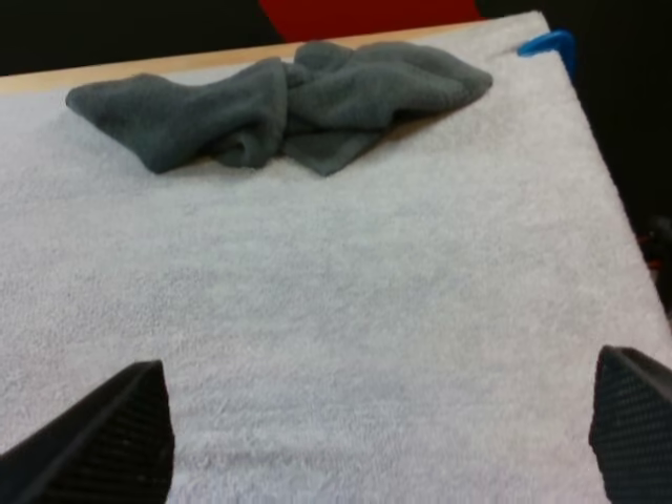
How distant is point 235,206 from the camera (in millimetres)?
512

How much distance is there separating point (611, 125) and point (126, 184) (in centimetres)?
77.7

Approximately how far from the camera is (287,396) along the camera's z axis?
381 mm

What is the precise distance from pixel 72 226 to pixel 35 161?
0.12m

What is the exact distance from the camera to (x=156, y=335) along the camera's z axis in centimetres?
42.9

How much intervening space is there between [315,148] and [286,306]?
164 mm

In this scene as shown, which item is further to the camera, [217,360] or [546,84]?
[546,84]

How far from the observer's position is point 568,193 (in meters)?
0.47

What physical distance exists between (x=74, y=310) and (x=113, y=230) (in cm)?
8.2

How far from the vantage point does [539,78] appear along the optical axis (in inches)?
22.77

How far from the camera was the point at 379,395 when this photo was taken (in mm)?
372

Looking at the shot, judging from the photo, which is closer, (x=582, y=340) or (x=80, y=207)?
(x=582, y=340)

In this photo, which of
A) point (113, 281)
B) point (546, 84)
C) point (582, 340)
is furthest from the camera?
point (546, 84)

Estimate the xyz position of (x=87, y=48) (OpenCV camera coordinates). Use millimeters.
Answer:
(-393, -327, 990)

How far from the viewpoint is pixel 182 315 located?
43.8cm

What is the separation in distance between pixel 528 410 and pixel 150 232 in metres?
0.31

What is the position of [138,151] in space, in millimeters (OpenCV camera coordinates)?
(-181, -97, 565)

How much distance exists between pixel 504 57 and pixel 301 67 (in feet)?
0.64

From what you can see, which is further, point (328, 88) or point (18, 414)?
point (328, 88)

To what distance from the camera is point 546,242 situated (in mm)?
439

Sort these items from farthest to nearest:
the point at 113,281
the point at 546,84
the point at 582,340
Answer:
the point at 546,84
the point at 113,281
the point at 582,340

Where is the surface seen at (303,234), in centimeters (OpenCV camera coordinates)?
(-3.0, -2.0, 47.8)

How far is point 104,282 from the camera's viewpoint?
47.2 cm
